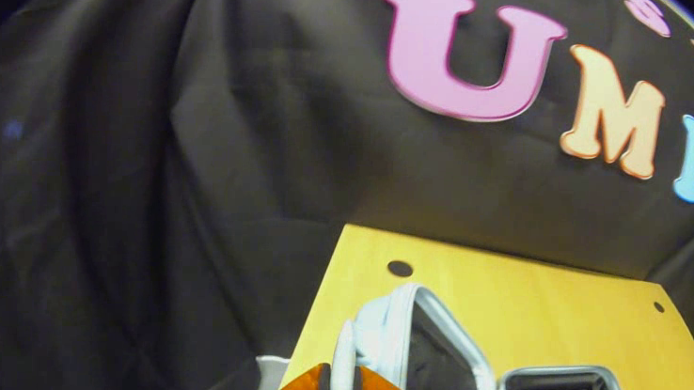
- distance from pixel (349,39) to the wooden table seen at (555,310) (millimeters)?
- In the real scene, pixel (349,39) and the wooden table seen at (555,310) are separated by 703 millimetres, point to point.
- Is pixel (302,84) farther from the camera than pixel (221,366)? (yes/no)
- no
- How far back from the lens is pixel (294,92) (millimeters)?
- Pixel (294,92) is at a depth of 533 millimetres.
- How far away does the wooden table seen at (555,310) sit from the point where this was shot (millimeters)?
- In camera coordinates, the wooden table seen at (555,310) has a depth of 464 millimetres.
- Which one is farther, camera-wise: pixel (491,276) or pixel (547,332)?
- Of pixel (491,276) and pixel (547,332), the one sitting further away is pixel (491,276).
